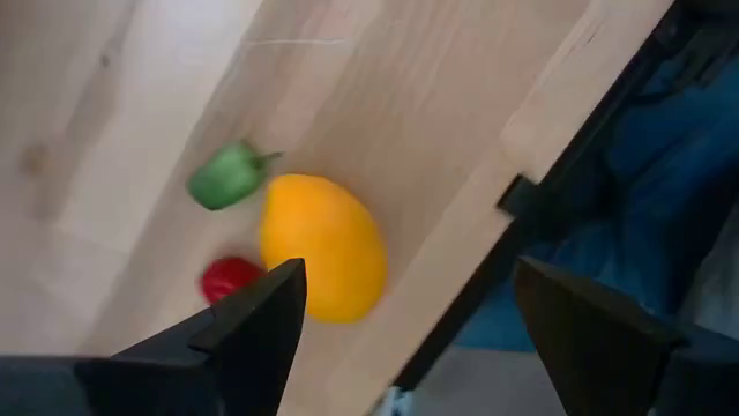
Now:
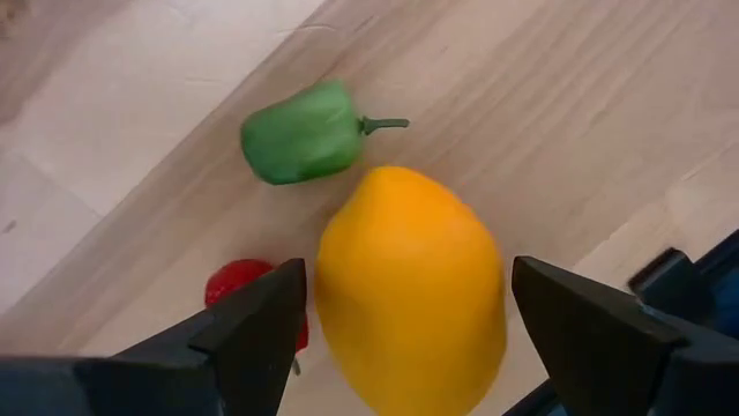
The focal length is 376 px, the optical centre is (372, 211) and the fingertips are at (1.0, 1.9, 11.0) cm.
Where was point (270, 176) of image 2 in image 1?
[213, 206]
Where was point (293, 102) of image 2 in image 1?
[209, 164]
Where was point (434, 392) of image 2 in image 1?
[331, 302]
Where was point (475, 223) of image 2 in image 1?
[345, 197]
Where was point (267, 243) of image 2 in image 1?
[231, 243]
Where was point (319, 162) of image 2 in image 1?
[235, 193]
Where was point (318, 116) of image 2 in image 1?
[224, 169]
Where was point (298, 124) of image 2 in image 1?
[215, 176]
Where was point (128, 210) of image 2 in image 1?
[141, 246]
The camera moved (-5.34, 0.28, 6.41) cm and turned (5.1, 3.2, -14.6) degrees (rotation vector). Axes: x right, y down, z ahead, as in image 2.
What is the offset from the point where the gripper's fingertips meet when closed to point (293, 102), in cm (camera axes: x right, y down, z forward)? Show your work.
Same point in image 1: (209, 164)
Lens distortion: small
With the camera's turn undone = (209, 164) rotated by (-5.1, -3.2, 14.6) degrees = (199, 154)
Parallax in x = 199 - 293 = -94 px
Pixels from centre = 199 - 372 = -173 px
Depth = (focal length * move right - pixels from centre * move ahead) / parallax = (376 * (-5.34) - (-173) * 6.41) / (-94) = (-2007.84 - (-1108.93)) / (-94) = -898.91 / (-94) = 9.6 cm
Right of the camera = (x - centre x) * depth / focal length = (293 - 372) * 9.6 / 376 = -2.0 cm
Down from the camera = (y - centre y) * depth / focal length = (102 - 211) * 9.6 / 376 = -2.8 cm
Offset = (right, down, depth) - fingertips = (-2.0, -2.8, 9.6) - (1.0, 1.9, 11.0) = (-3.0, -4.7, -1.4) cm
Between the fingers? no
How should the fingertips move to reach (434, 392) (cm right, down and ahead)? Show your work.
Same point in image 1: (331, 302)
Lens distortion: small
With the camera's turn undone = (331, 302) rotated by (-5.1, -3.2, 14.6) degrees = (282, 322)
Parallax in x = 282 - 434 = -152 px
Pixels from centre = 282 - 372 = -90 px
Depth = (focal length * move right - pixels from centre * move ahead) / parallax = (376 * (-5.34) - (-90) * 6.41) / (-152) = (-2007.84 - (-576.9)) / (-152) = -1430.94 / (-152) = 9.4 cm
Right of the camera = (x - centre x) * depth / focal length = (434 - 372) * 9.4 / 376 = 1.6 cm
Down from the camera = (y - centre y) * depth / focal length = (392 - 211) * 9.4 / 376 = 4.5 cm
Offset = (right, down, depth) - fingertips = (1.6, 4.5, 9.4) - (1.0, 1.9, 11.0) = (0.6, 2.6, -1.6) cm
Between the fingers? no
